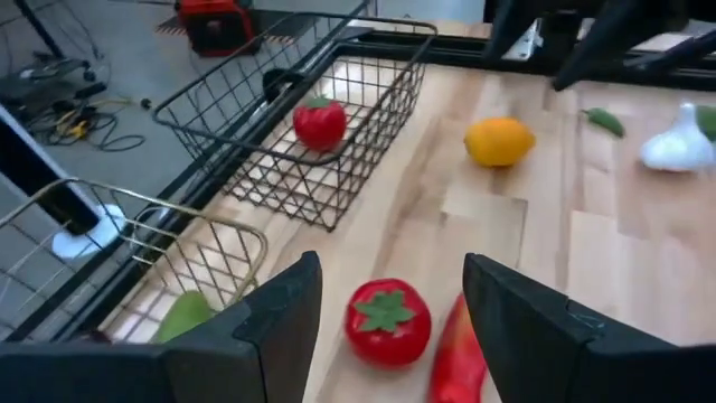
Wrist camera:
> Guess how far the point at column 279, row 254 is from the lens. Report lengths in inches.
15in
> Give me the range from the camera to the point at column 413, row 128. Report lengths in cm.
51cm
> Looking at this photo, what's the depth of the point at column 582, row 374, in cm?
6cm
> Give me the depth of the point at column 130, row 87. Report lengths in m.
2.60m
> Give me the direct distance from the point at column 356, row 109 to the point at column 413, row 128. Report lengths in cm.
10cm
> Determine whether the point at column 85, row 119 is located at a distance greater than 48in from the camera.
yes
